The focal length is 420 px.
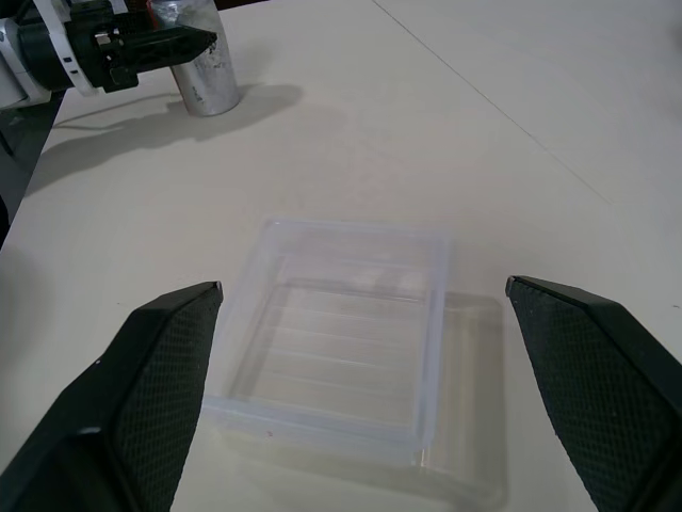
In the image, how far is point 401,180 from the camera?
12.24 inches

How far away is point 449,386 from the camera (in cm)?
20.7

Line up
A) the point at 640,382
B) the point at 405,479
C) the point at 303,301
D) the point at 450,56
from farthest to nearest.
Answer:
the point at 450,56
the point at 303,301
the point at 405,479
the point at 640,382

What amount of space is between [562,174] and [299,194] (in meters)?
0.190

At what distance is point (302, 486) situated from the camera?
183mm

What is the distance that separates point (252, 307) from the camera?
0.249 metres

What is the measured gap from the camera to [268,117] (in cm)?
39.0

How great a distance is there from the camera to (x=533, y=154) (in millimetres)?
320

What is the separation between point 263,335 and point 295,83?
293 mm

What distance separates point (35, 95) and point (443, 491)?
383 mm

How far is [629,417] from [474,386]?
149 mm

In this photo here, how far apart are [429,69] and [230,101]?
20.1 cm

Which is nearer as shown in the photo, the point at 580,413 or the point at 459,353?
the point at 580,413

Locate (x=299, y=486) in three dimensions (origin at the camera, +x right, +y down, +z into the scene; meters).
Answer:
(-0.016, 0.100, 0.183)

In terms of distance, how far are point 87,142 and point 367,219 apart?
29.5 cm

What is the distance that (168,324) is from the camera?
72mm

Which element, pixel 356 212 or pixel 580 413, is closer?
pixel 580 413

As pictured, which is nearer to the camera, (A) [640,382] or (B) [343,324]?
(A) [640,382]

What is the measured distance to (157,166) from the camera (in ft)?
1.165

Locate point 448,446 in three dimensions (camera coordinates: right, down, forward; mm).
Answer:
(50, 85, 189)

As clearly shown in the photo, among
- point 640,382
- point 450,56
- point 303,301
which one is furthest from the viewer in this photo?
point 450,56

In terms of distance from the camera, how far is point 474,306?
23.4cm

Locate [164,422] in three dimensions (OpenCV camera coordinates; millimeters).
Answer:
(-28, 27, 69)
